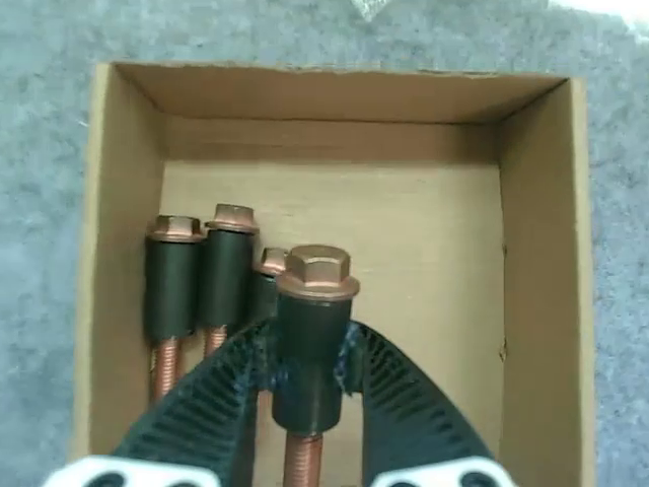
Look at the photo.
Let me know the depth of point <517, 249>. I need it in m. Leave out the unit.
0.182
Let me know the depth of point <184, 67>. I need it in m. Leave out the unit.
0.139
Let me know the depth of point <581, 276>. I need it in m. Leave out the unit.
0.144
